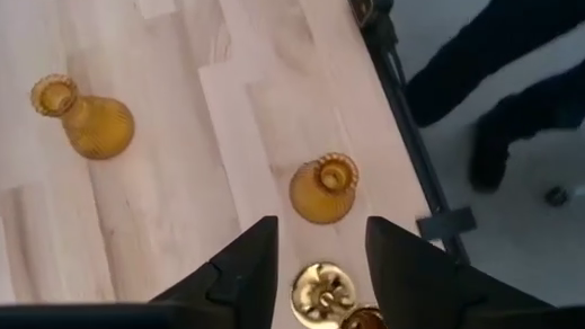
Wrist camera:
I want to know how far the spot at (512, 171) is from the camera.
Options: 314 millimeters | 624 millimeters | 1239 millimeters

1239 millimeters

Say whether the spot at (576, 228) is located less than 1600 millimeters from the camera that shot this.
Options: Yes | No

Yes

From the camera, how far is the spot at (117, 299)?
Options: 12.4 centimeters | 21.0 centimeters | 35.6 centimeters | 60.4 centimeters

35.6 centimeters

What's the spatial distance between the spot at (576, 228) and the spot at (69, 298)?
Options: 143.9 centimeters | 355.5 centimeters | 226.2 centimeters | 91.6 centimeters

143.9 centimeters

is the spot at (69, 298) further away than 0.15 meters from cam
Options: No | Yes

Yes

